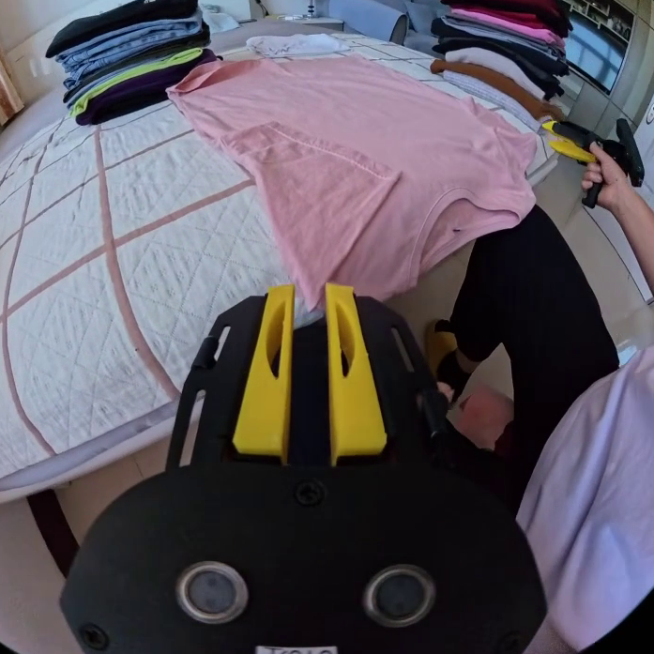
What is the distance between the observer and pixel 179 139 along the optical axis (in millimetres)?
301

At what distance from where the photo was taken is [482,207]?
0.365 meters

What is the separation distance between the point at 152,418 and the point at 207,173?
0.300 m

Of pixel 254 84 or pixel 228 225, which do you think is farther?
pixel 254 84

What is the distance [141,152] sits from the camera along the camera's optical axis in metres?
0.289

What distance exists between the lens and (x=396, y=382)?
0.082 metres

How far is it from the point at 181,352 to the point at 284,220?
0.165 m

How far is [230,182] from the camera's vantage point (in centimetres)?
26.5

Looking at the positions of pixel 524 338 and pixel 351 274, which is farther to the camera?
pixel 524 338

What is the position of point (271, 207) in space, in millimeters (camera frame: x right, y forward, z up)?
(-55, 244, 120)

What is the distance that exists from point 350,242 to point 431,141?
0.263 meters

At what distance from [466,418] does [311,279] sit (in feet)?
1.581

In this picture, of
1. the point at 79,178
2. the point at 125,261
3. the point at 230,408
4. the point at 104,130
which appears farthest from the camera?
the point at 104,130

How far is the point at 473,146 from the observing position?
35.9 cm

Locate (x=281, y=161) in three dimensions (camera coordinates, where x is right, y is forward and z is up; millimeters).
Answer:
(-51, 272, 197)

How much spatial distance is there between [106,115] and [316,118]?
0.529 metres

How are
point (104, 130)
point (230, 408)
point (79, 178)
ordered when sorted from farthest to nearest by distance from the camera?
1. point (104, 130)
2. point (79, 178)
3. point (230, 408)

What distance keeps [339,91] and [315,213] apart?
0.365 m

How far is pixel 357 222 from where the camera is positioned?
275 millimetres

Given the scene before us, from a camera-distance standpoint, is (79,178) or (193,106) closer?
(79,178)

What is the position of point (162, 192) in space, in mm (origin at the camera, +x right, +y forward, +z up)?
(-200, 253, 160)

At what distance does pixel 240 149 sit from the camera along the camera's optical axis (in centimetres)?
26.4

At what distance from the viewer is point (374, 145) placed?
1.035 feet
